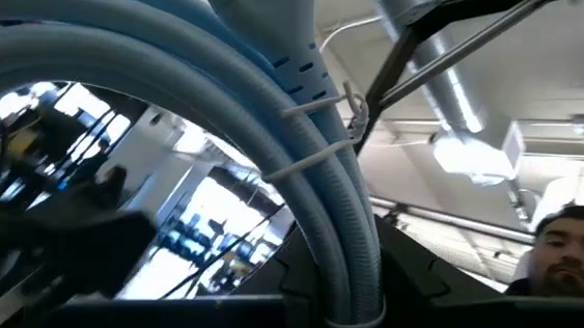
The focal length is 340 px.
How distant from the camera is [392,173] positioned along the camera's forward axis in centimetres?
283.2

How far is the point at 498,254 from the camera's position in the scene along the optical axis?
9.200 feet

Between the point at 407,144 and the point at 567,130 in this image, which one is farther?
the point at 407,144

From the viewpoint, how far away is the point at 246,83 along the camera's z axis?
72mm

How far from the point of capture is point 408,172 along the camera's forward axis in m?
2.703

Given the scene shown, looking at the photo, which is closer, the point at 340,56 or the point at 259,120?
the point at 259,120

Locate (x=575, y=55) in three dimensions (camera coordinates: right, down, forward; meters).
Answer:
(1.209, -0.463, 1.360)

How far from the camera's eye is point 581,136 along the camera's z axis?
5.398 ft

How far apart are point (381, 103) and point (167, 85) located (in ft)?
1.781

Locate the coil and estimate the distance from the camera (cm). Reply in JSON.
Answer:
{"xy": [351, 290], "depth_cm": 7.6}

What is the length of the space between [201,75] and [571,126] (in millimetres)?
2123

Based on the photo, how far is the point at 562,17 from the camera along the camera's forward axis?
4.171 feet

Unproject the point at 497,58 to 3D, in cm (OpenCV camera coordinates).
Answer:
(98.2, -50.3, 154.7)

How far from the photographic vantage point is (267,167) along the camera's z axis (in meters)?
0.073

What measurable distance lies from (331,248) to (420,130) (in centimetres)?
237.0

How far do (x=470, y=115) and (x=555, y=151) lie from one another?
600 mm

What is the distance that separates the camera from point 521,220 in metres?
2.351

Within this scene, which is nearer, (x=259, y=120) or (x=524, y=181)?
(x=259, y=120)
